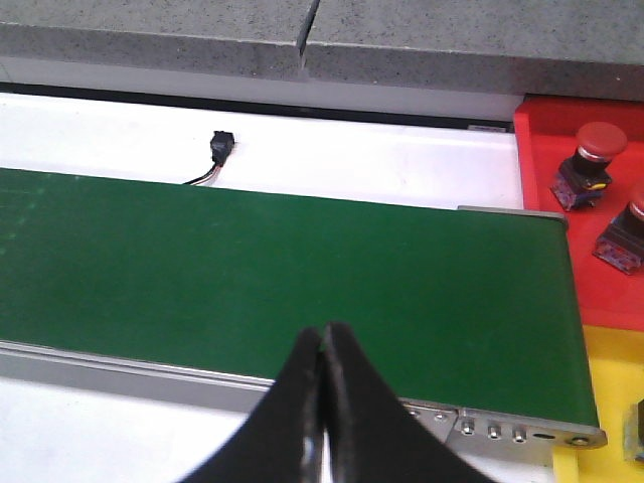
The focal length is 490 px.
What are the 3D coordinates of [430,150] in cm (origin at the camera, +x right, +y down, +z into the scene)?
(11.4, -8.2, 51.0)

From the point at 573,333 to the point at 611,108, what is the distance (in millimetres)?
267

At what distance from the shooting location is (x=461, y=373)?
0.295 metres

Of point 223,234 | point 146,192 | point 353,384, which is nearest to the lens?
point 353,384

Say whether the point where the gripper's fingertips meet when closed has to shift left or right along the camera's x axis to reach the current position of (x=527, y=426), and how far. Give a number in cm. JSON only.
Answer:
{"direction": "right", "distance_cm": 11.3}

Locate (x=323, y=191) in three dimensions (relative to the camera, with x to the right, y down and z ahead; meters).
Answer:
(0.004, -0.037, 0.482)

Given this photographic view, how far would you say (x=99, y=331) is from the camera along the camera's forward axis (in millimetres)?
324

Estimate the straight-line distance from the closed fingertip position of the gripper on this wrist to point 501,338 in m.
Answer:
0.223

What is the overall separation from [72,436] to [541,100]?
0.486 meters

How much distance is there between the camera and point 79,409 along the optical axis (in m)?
0.363

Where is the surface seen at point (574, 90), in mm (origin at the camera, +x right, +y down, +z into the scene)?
(234, -128, 459)

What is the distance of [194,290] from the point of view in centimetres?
33.9

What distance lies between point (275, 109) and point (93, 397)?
0.342 metres

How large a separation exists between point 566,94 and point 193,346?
0.396m

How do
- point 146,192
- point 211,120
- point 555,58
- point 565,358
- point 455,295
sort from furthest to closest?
point 211,120 → point 555,58 → point 146,192 → point 455,295 → point 565,358

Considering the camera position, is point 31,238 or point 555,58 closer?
point 31,238

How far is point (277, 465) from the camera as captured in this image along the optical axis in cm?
6.3

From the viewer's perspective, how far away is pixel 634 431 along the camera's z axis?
0.319 m

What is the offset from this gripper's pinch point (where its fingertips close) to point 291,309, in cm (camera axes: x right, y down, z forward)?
(-2.1, 2.0, 21.0)

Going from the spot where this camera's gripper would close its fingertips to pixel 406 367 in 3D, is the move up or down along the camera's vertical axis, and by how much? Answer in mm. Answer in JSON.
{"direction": "down", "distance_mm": 51}

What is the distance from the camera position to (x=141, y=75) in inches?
21.70

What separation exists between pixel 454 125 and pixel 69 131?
0.422 m

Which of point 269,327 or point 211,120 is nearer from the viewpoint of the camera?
point 269,327

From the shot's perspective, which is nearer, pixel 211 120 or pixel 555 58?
pixel 555 58

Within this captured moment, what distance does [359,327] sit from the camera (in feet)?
1.036

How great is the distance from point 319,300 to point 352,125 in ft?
0.877

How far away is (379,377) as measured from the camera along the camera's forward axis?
88mm
